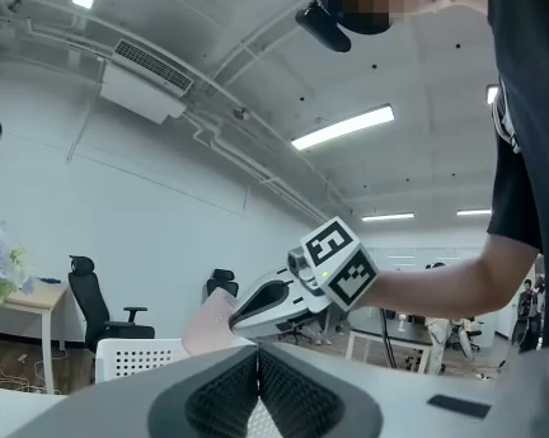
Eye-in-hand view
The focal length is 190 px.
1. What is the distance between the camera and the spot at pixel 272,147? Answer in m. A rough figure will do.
3.4 meters
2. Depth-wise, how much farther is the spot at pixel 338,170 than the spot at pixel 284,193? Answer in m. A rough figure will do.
0.8 meters
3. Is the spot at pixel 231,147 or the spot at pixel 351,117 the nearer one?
The spot at pixel 351,117
